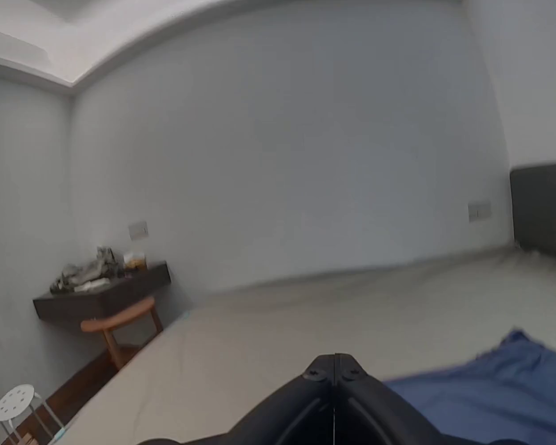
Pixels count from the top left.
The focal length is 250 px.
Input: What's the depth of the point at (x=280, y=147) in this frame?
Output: 1.39 metres
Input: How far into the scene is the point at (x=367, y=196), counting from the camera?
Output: 1.31 metres
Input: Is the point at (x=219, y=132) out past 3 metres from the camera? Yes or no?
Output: no
